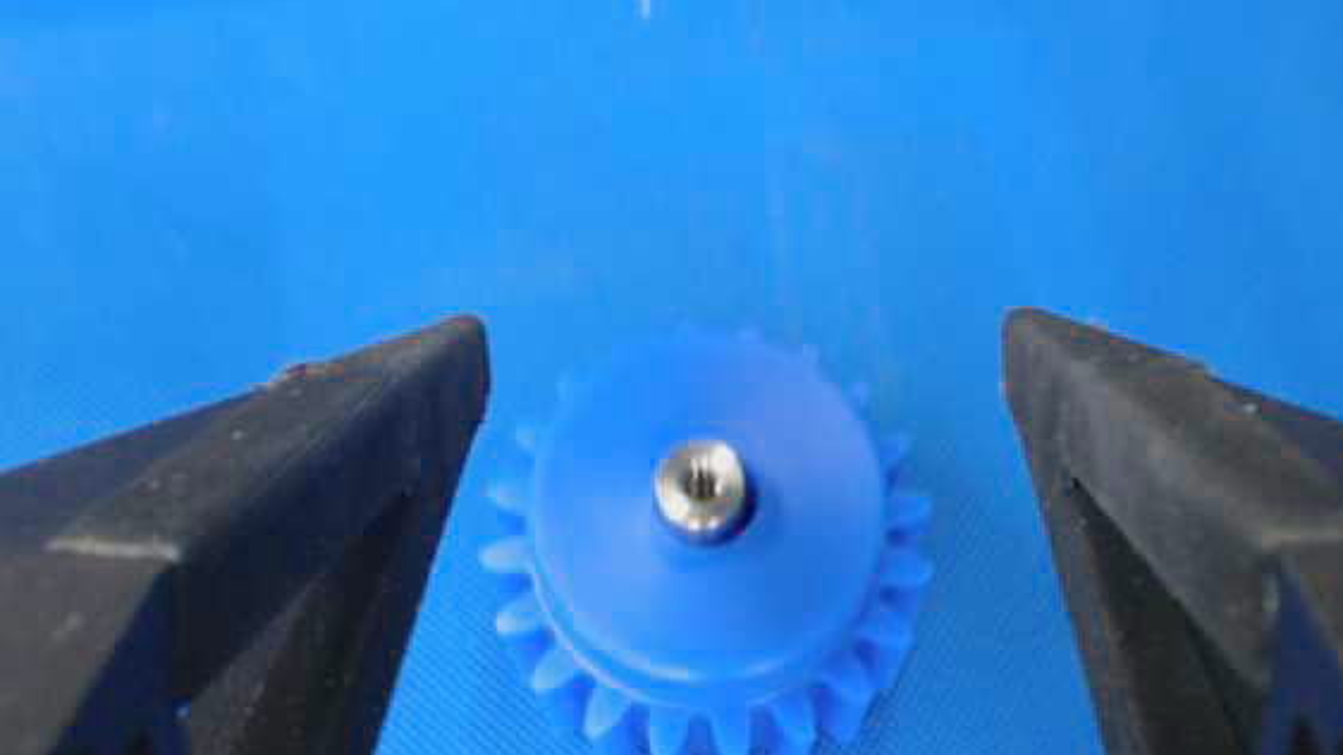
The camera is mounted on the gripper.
the silvery shaft at (698, 490) measured width ... 0.5 inches
estimated depth of the silvery shaft at (698, 490) ... 8.1 inches
camera depth of the small gear at (708, 593) ... 7.9 inches
